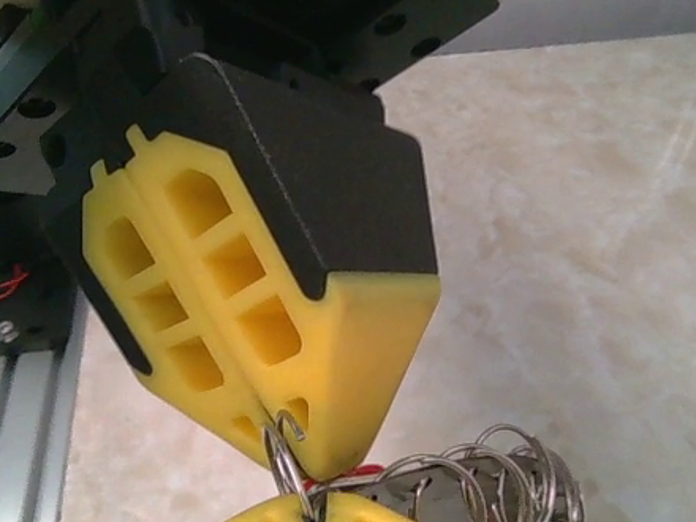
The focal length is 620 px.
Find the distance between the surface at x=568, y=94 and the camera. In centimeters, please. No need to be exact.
About 63 cm

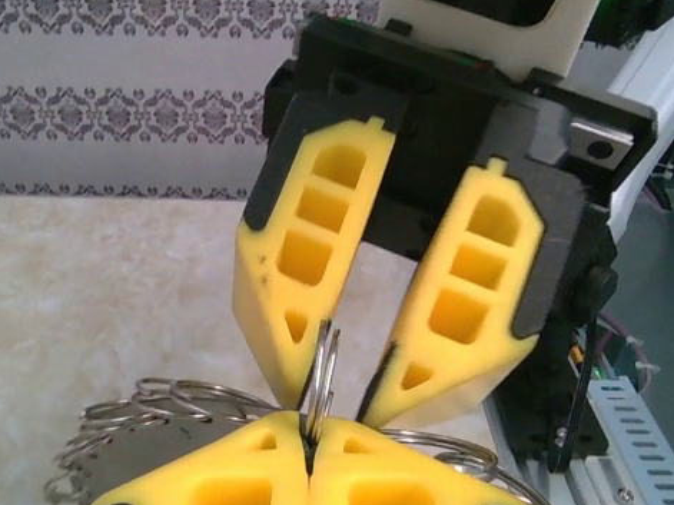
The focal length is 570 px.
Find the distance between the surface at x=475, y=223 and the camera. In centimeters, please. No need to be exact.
About 13 cm

